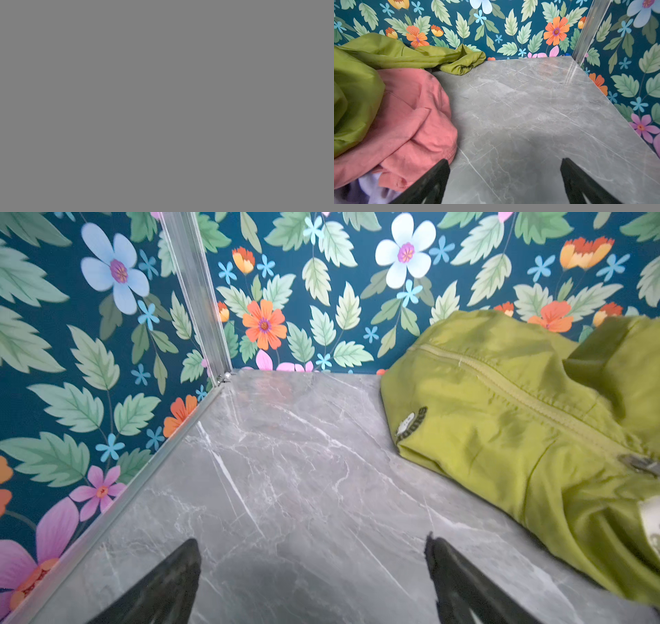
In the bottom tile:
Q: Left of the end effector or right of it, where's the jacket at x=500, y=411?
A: The jacket at x=500, y=411 lies to the gripper's right.
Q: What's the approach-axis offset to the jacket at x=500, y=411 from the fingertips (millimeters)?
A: The gripper's remaining advance to be level with the jacket at x=500, y=411 is 148 millimeters.
